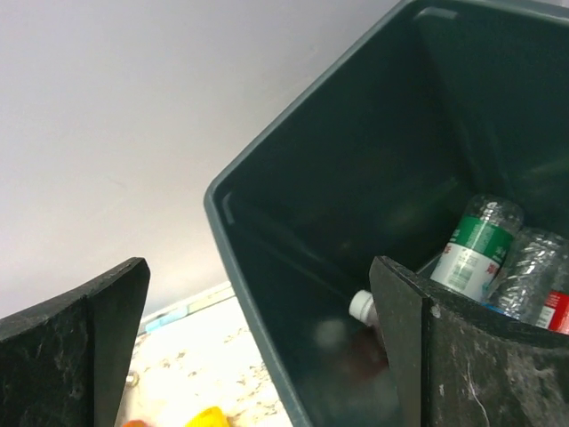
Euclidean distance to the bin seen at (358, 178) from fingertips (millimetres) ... 284
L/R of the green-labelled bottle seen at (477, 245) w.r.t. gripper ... right
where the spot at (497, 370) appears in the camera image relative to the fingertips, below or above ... below
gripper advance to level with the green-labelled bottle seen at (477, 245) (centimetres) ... 17.9
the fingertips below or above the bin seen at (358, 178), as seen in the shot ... below
